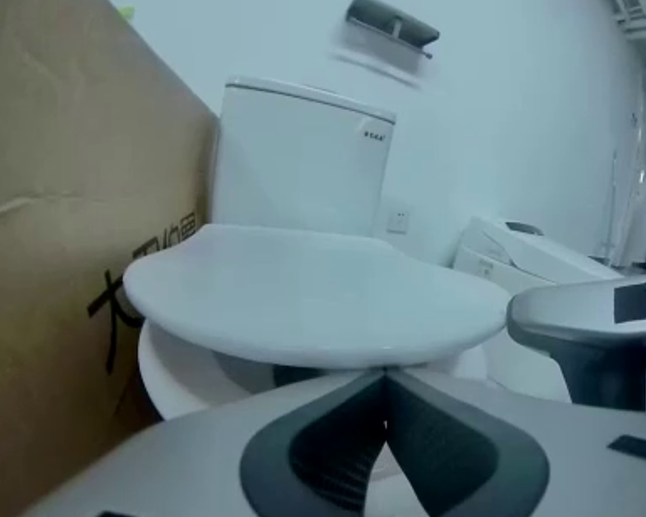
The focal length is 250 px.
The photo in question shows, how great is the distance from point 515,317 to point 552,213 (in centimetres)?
152.2

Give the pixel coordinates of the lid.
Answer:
(317,300)

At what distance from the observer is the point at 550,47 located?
2.314ft

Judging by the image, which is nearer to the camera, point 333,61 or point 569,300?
point 569,300

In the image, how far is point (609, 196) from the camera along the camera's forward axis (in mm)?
1191

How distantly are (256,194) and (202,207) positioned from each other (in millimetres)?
123

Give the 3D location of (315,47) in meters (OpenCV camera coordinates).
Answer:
(-0.049, -0.600, 0.607)

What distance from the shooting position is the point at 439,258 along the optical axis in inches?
37.11

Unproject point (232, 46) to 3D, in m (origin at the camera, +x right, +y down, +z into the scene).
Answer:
(-0.273, -0.563, 0.568)

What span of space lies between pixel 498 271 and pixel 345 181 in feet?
1.79

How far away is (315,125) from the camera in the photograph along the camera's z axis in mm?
465

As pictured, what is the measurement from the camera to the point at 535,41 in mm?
684

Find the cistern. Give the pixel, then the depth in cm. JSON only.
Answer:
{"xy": [300, 155], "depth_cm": 48.0}

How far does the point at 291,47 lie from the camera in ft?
1.96

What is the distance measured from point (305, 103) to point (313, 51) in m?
0.34

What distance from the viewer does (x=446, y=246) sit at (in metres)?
0.93

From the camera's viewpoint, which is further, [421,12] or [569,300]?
[421,12]

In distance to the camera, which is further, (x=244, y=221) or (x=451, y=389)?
(x=244, y=221)

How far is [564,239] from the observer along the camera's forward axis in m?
1.15
